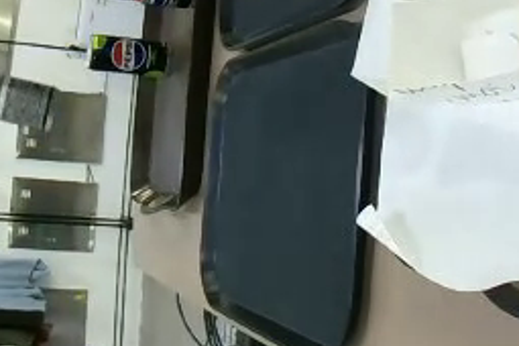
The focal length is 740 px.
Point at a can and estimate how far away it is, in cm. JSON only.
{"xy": [133, 55], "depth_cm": 101.2}
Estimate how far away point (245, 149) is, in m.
0.741
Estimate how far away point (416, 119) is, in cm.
42.8
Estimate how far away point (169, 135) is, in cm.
100.5
